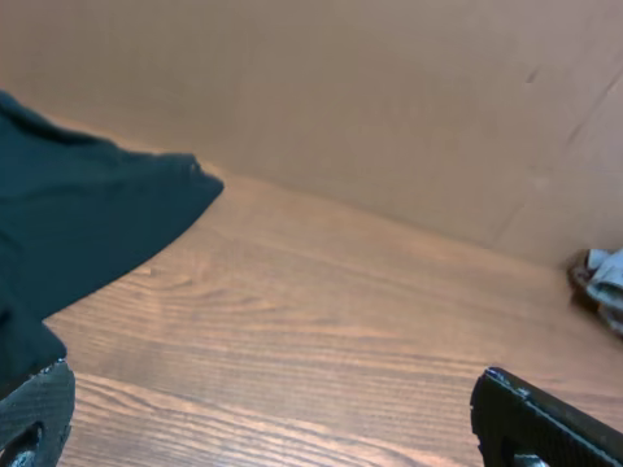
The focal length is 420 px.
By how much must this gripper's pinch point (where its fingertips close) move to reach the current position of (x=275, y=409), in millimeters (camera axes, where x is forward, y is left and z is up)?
(215, 18, -96)

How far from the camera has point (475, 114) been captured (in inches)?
21.85

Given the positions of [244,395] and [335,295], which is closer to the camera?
[244,395]

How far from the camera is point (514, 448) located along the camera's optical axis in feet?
0.279

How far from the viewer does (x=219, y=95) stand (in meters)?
0.532

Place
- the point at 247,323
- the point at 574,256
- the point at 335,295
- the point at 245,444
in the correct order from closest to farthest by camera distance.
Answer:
the point at 245,444 → the point at 247,323 → the point at 335,295 → the point at 574,256

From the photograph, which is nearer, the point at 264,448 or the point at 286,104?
the point at 264,448

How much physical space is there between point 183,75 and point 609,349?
0.633 meters

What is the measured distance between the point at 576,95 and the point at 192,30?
1.559 ft

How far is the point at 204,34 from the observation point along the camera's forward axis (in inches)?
19.25

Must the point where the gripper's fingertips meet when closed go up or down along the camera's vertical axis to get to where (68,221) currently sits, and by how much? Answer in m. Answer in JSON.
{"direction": "up", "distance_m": 0.045}

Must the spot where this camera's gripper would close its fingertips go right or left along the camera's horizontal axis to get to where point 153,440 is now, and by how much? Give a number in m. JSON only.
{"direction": "left", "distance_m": 0.091}

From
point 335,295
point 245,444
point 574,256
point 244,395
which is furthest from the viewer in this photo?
point 574,256

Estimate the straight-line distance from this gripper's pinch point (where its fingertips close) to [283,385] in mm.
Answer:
250

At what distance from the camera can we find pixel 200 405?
29.0cm

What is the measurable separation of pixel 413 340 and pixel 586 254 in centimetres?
42.5

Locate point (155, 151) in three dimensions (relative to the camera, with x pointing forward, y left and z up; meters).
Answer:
(0.561, 0.214, 0.113)

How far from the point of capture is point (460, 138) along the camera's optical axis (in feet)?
1.882

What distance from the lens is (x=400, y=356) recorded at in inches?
16.04

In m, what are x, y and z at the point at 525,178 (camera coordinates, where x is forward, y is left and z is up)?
(0.612, -0.296, 0.077)

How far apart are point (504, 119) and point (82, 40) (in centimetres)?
53.7

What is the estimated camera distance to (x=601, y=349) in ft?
1.796

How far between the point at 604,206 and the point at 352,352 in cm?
48.6

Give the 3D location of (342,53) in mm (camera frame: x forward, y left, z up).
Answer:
(507, -35, 214)

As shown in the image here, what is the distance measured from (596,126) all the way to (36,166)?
0.671m

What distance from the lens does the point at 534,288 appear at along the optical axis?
620 mm

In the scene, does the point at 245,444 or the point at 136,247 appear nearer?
the point at 245,444
